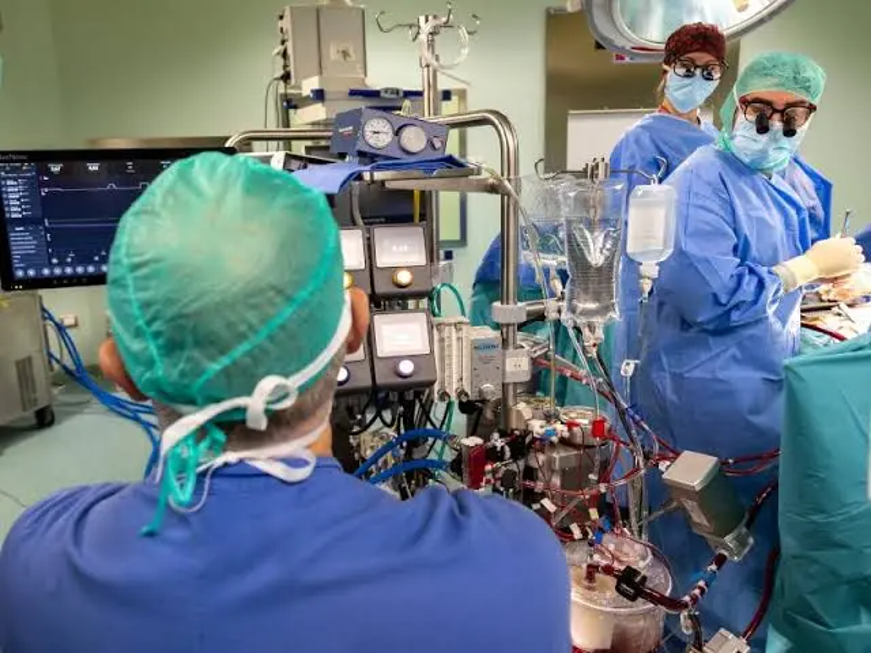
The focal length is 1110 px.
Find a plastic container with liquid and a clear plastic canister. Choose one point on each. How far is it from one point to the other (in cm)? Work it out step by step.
Plastic container with liquid: pixel (592, 249), depth ≈ 200.2 cm
Clear plastic canister: pixel (651, 223), depth ≈ 196.7 cm
Offset in the image plane ≈ 10.8 cm
Depth offset = 200.2 - 196.7 = 3.5 cm
Straight-line distance = √(offset in the image plane² + depth offset²) = √(10.8² + 3.5²) = 11.4 cm
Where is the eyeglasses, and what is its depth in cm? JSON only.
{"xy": [784, 113], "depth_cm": 239.0}
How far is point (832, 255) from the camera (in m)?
2.318
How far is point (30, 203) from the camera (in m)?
2.364
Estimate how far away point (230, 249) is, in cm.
129.4
